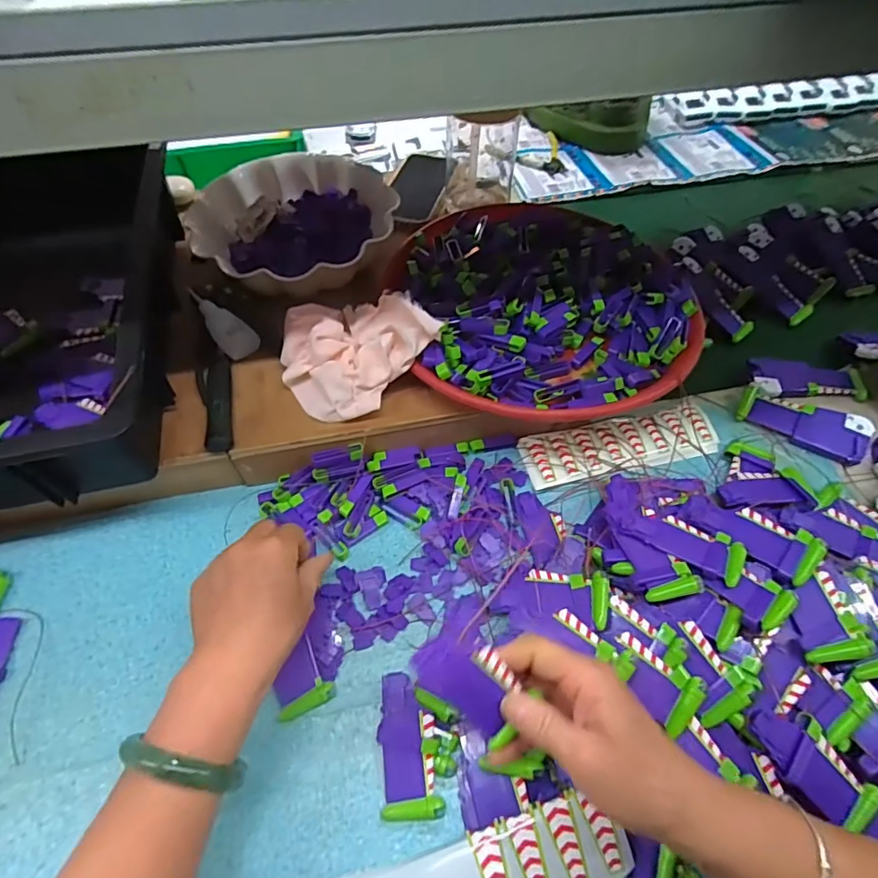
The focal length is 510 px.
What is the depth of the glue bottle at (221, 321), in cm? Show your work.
Edges: (190, 292), (258, 349)
Real size: about 8.7 cm
Apparent size = sqrt((258 - 190)^2 + (349 - 292)^2) = 89 px
Depth = focal length * real size / apparent size = 510 * 8.7 / 89 = 49.9 cm
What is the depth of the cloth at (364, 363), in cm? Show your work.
Edges: (284, 334), (439, 334)
Real size: about 14.1 cm
Apparent size = 439 - 284 = 155 px
Depth = focal length * real size / apparent size = 510 * 14.1 / 155 = 46.4 cm
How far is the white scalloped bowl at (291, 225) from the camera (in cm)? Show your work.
Edges: (182, 222), (394, 222)
Real size: about 24.1 cm
Apparent size = 394 - 182 = 212 px
Depth = focal length * real size / apparent size = 510 * 24.1 / 212 = 58.0 cm
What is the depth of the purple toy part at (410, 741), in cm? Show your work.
Edges: (405, 673), (414, 821)
Real size: about 10.5 cm
Apparent size = sqrt((414 - 405)^2 + (821 - 673)^2) = 148 px
Depth = focal length * real size / apparent size = 510 * 10.5 / 148 = 36.2 cm
